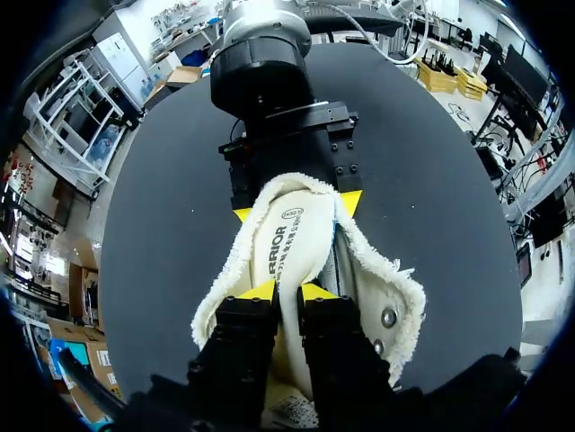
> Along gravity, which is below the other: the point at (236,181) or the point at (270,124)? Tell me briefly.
The one that's lower is the point at (236,181).
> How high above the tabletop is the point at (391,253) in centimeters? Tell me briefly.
Measured up from the tabletop, the point at (391,253) is at 0.0 cm.
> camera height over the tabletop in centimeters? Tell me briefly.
The lens's height over the tabletop is 17.4 cm.
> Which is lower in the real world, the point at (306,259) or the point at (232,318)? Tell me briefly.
Of the point at (306,259) and the point at (232,318), the point at (306,259) is lower.
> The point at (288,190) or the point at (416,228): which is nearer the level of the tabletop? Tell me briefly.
Of the point at (288,190) and the point at (416,228), the point at (416,228) is lower.
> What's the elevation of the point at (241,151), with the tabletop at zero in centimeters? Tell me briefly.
Relative to the tabletop, the height of the point at (241,151) is 4.5 cm.
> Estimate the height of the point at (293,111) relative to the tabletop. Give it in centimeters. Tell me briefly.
The point at (293,111) is 7.3 cm above the tabletop.
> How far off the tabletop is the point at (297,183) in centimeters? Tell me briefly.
Measured up from the tabletop, the point at (297,183) is at 4.4 cm.
